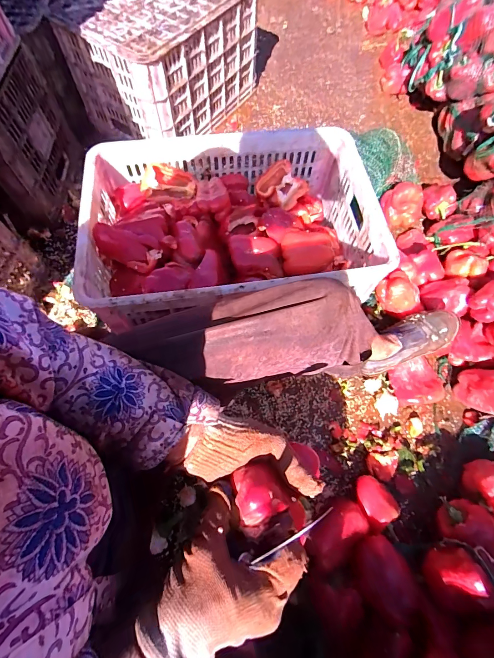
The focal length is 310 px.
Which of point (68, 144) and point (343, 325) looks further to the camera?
point (68, 144)

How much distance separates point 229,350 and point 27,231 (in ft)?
2.551

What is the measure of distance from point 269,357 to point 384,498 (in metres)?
0.441

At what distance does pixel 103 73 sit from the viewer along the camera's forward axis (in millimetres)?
807

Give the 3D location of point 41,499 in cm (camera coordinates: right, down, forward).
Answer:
(-11.0, 9.1, 16.9)

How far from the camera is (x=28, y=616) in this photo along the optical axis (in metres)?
0.161

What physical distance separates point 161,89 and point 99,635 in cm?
99.3

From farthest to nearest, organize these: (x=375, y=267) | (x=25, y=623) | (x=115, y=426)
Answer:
(x=375, y=267) > (x=115, y=426) > (x=25, y=623)

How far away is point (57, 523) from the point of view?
17.8cm

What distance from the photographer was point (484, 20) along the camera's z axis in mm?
802

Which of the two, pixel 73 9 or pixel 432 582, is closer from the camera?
pixel 432 582

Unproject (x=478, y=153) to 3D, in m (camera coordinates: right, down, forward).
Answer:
(0.586, -0.443, 0.783)

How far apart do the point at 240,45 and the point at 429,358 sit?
1.055 m

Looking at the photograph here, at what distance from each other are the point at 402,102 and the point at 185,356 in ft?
4.427

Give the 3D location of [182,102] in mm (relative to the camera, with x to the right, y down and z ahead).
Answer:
(-179, -634, 862)

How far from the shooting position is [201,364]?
332 mm

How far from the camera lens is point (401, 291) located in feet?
2.315

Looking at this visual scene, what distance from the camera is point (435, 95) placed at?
0.960 metres

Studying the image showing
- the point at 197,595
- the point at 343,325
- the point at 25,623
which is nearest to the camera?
the point at 25,623

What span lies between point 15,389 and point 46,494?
0.227 ft

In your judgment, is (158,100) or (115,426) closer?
(115,426)

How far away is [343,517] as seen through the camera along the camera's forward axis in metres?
0.554

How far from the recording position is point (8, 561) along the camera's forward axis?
0.488ft
